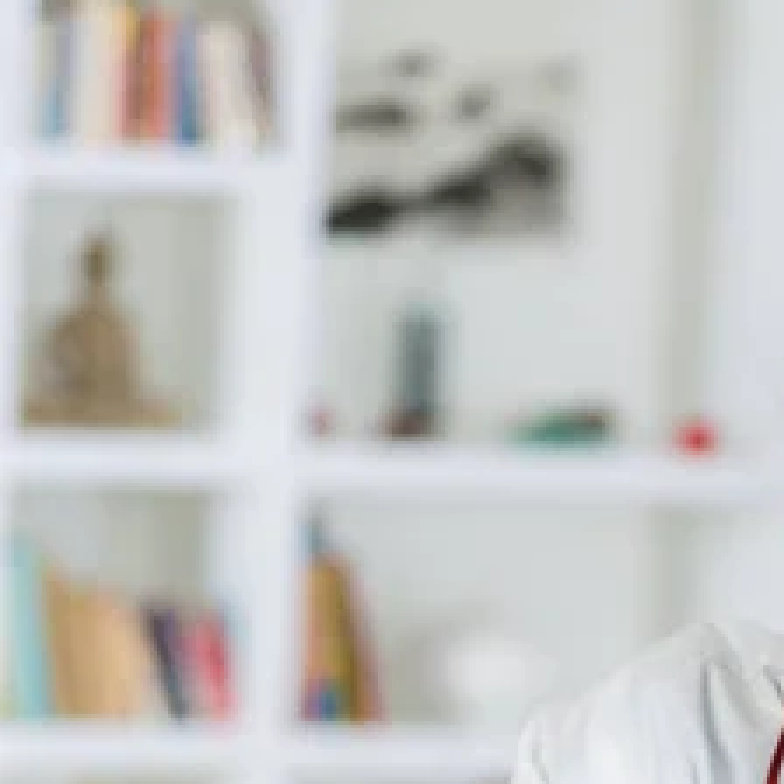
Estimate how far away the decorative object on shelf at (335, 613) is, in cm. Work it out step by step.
Opposite edges: (319, 528), (319, 721)
Actual span ≈ 33.7 cm
Apparent span = 721 − 528 = 193 px
Focal length ≈ 5130 px
Distance = focal length × actual span ÷ apparent span = 5130 × 33.7 ÷ 193 = 895.8 cm
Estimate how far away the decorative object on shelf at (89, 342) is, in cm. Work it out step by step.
Opposite edges: (101, 233), (100, 429)
Actual span ≈ 33.2 cm
Apparent span = √((101 − 100)² + (429 − 233)²) = 196 px
Distance = focal length × actual span ÷ apparent span = 5130 × 33.2 ÷ 196 = 869.0 cm
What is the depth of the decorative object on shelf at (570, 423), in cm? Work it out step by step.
Opposite edges: (516, 428), (615, 424)
Actual span ≈ 17.5 cm
Apparent span = √((615 − 516)² + (428 − 424)²) = 99 px
Distance = focal length × actual span ÷ apparent span = 5130 × 17.5 ÷ 99 = 906.8 cm
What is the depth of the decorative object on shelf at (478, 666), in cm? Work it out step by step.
Opposite edges: (422, 673), (551, 673)
Actual span ≈ 22.8 cm
Apparent span = 551 − 422 = 129 px
Distance = focal length × actual span ÷ apparent span = 5130 × 22.8 ÷ 129 = 906.7 cm
